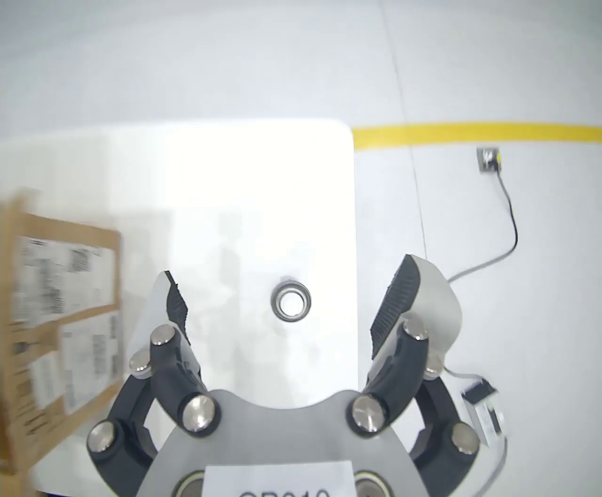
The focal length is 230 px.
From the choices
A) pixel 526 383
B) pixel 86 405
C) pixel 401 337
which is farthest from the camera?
pixel 526 383

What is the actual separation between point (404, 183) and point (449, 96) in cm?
47.8

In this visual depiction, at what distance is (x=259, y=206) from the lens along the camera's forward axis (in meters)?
0.328

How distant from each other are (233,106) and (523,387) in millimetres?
1734

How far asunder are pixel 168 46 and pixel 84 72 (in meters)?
0.373

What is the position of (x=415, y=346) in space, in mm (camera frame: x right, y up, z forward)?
(36, -30, 67)

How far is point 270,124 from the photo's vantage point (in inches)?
13.10

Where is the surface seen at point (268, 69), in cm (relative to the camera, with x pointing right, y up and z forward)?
(-10.6, 72.8, 90.6)

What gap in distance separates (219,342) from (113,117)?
41.00 inches

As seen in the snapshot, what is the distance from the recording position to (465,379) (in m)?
0.892

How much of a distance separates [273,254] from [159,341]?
0.829 feet

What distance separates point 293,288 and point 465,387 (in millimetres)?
1112

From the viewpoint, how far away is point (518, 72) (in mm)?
976

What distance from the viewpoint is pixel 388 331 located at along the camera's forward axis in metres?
0.082

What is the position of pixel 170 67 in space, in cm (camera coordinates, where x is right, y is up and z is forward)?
(-50.7, 73.4, 88.3)

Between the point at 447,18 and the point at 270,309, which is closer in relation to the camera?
the point at 270,309

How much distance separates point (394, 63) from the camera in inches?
36.97

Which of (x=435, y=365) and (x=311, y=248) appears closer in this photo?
(x=435, y=365)

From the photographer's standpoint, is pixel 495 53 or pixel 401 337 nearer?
pixel 401 337

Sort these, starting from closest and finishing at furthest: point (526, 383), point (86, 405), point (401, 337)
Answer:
1. point (401, 337)
2. point (86, 405)
3. point (526, 383)

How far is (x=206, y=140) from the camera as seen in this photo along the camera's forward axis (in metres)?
0.328

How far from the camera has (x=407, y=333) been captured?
0.228 ft

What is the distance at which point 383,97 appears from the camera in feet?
3.060
